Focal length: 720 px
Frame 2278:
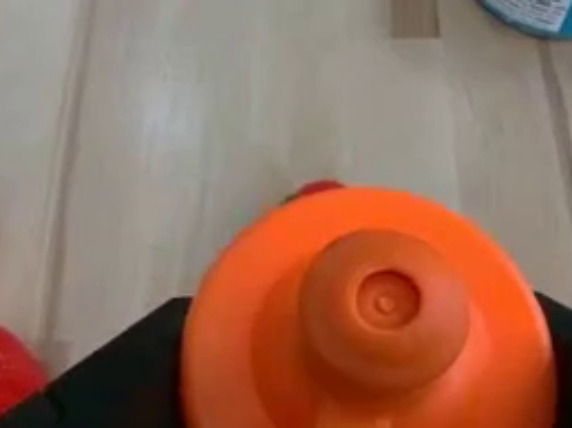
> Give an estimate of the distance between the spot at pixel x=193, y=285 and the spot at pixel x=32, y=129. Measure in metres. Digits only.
0.106
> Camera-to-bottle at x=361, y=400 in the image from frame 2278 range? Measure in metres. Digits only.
0.075
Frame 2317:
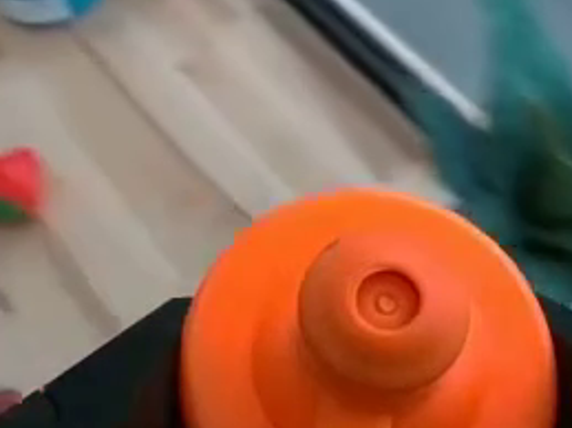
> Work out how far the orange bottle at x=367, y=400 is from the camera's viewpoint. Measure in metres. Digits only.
0.075
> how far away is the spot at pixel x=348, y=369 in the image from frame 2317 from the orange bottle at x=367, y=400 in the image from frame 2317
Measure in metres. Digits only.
0.005
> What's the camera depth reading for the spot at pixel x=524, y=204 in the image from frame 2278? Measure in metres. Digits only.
0.293
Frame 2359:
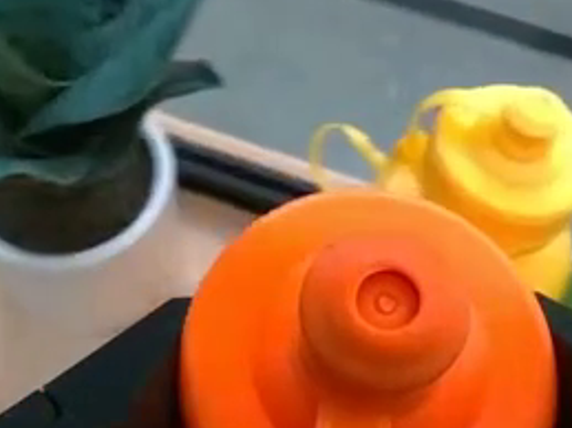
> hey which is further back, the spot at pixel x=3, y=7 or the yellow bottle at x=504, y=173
spot at pixel x=3, y=7
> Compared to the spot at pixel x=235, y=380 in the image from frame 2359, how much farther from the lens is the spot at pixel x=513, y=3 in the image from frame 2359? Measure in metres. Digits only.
1.627
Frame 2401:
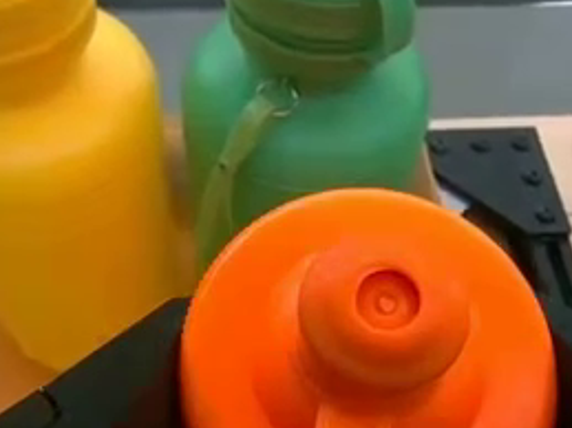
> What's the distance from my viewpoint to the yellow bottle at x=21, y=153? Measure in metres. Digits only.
0.181
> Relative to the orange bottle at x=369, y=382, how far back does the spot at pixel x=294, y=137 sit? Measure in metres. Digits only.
0.117
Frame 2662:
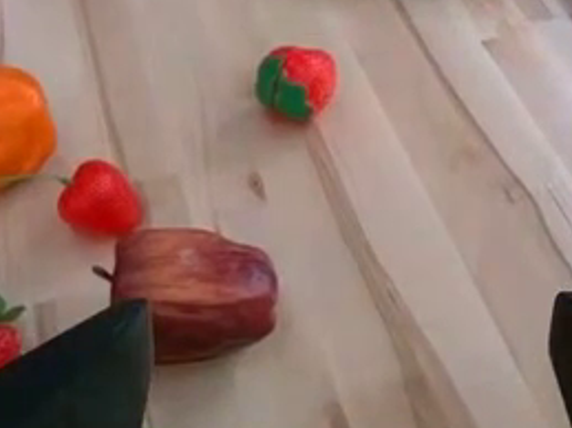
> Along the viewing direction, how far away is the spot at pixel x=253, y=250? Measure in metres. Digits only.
0.331
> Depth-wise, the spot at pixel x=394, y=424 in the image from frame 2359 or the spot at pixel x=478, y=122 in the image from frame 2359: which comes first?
spot at pixel x=394, y=424 in the image from frame 2359
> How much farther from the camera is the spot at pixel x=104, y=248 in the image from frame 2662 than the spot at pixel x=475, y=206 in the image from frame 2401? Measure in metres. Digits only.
0.057
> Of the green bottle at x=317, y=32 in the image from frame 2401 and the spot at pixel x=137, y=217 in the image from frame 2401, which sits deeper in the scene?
spot at pixel x=137, y=217 in the image from frame 2401
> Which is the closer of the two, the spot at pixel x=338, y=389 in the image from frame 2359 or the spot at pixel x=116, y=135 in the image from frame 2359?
spot at pixel x=338, y=389 in the image from frame 2359
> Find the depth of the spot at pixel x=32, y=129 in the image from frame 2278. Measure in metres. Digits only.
0.318
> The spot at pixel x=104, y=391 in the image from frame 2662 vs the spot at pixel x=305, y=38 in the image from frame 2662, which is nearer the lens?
spot at pixel x=104, y=391 in the image from frame 2662
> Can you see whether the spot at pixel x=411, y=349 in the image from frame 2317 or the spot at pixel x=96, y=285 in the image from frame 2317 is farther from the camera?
spot at pixel x=96, y=285 in the image from frame 2317
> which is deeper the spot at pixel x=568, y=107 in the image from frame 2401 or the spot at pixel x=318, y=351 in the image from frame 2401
spot at pixel x=568, y=107 in the image from frame 2401
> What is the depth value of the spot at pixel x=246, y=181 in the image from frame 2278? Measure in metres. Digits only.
0.302
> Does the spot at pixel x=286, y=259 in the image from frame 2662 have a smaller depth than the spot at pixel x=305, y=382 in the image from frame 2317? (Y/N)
N
